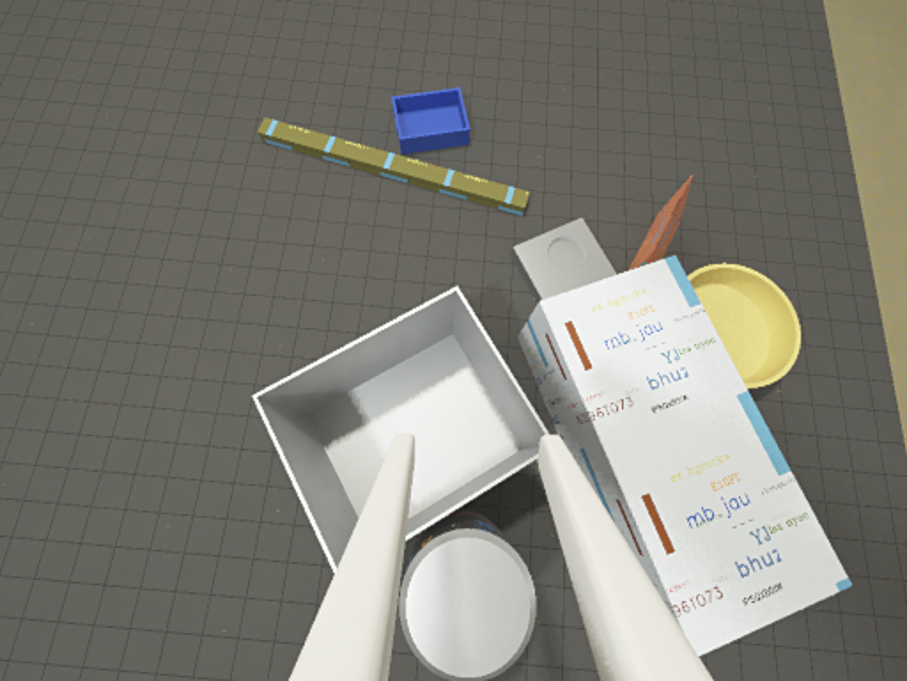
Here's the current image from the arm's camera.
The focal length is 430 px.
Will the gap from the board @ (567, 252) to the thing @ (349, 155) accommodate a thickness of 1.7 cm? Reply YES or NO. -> YES.
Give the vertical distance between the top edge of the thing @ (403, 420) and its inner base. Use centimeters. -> 10.3 cm.
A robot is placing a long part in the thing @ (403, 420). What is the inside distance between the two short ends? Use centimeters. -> 13.9 cm.
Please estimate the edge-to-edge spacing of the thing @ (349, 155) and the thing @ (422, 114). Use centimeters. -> 1.1 cm.
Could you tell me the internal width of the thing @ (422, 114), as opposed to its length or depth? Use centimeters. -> 4.5 cm.
